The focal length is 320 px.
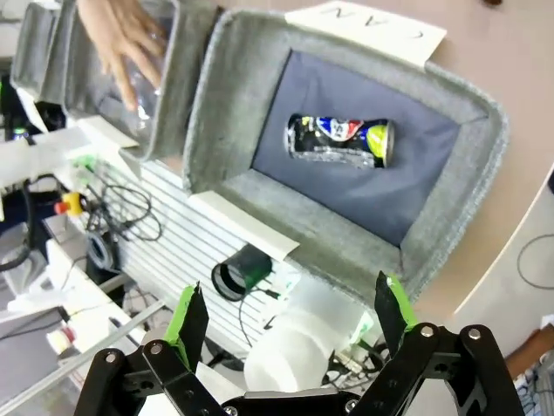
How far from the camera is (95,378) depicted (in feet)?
0.256

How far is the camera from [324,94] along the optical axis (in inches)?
13.55

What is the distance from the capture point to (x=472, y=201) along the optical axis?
0.222 metres

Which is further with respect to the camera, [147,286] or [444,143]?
[147,286]

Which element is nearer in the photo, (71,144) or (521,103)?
(521,103)

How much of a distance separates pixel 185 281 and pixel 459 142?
2.303 ft

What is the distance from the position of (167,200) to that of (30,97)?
1.323 ft

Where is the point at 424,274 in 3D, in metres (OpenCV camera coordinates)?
(0.135, 0.060, 0.265)

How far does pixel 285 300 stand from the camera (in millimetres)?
568

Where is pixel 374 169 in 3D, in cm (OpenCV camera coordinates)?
(10.9, -4.3, 34.3)

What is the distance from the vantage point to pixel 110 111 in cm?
50.8

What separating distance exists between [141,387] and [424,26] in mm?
345

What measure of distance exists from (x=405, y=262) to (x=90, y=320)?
0.903 metres

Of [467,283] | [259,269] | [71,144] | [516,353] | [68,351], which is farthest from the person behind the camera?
[516,353]

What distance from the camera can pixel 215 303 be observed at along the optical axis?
756mm

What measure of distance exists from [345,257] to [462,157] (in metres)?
0.168

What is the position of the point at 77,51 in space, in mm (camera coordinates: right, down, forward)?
(-355, -281, 437)

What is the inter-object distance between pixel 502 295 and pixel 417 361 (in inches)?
54.18

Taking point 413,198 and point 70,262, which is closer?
point 413,198

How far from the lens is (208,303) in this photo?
772 mm

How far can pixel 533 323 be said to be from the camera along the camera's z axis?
1.009 meters

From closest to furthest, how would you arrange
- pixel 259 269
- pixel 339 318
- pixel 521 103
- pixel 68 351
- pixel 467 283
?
pixel 521 103
pixel 467 283
pixel 339 318
pixel 259 269
pixel 68 351

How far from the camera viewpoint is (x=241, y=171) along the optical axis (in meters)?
0.407
